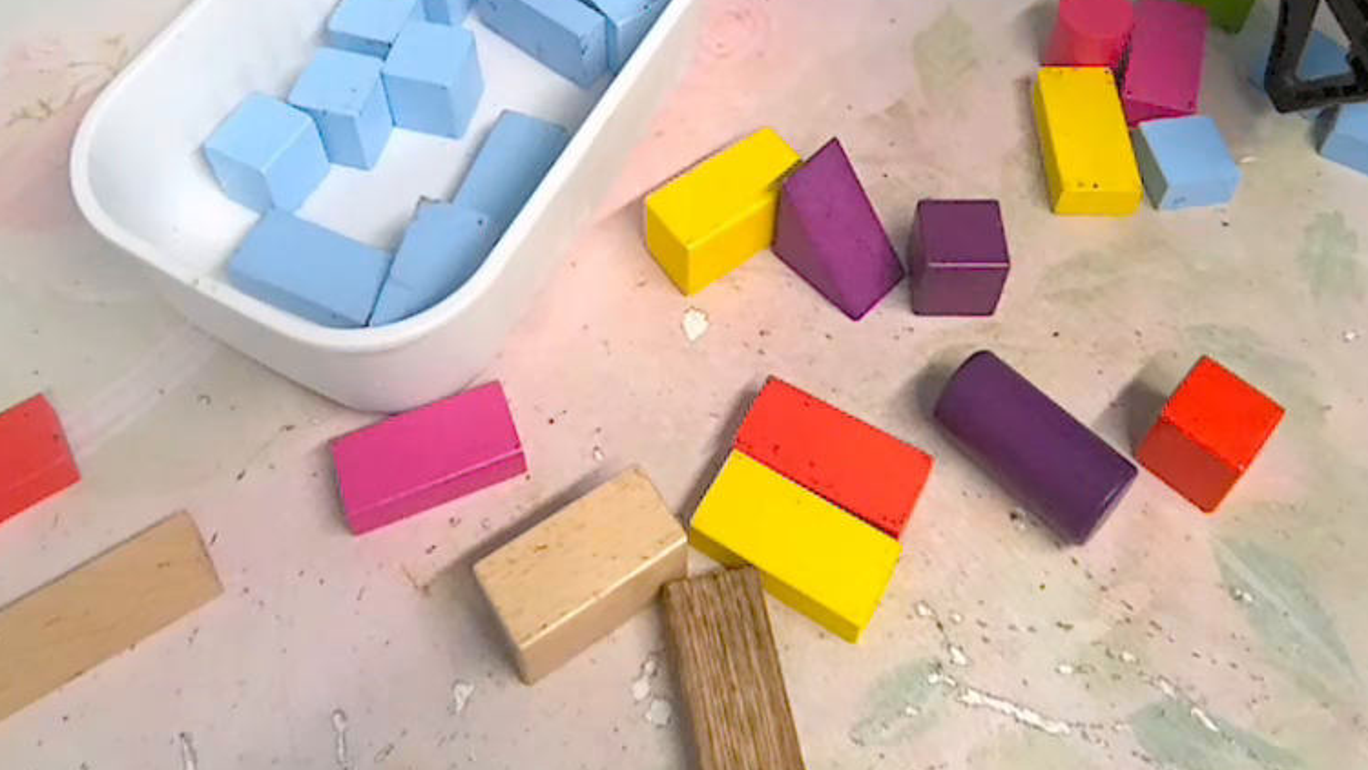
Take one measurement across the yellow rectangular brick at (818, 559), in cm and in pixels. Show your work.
Real span: about 6.0 cm
Edges: (704, 493), (882, 597)
Apparent span = sqrt((882 - 704)^2 + (597 - 493)^2) = 206 px
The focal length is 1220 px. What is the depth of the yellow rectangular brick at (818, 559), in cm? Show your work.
Depth = focal length * real span / apparent span = 1220 * 6.0 / 206 = 35.5 cm
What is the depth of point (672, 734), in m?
0.36
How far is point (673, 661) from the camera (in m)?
0.37
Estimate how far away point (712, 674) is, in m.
0.35
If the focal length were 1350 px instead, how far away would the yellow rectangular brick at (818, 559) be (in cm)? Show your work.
Depth = focal length * real span / apparent span = 1350 * 6.0 / 206 = 39.3 cm
